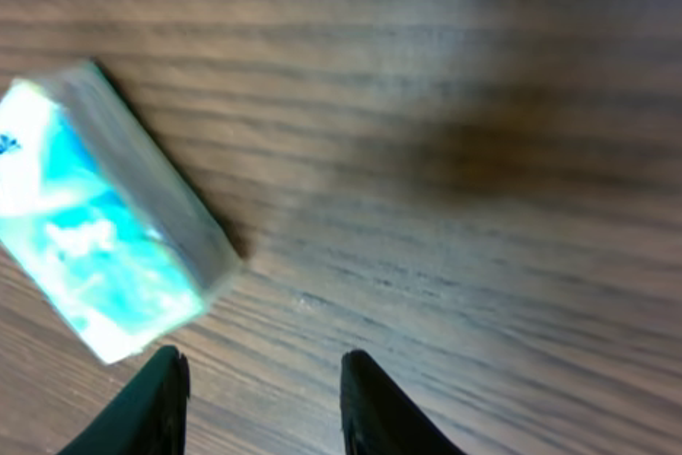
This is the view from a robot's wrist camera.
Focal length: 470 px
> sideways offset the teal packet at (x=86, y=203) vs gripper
4.6 cm to the left.
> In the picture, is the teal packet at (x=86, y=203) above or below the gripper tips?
The teal packet at (x=86, y=203) appears above the gripper tips in the picture.
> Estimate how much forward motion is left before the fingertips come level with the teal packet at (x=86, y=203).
I'd say 3.3 cm.
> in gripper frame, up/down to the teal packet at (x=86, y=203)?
The teal packet at (x=86, y=203) is 2.2 cm up.
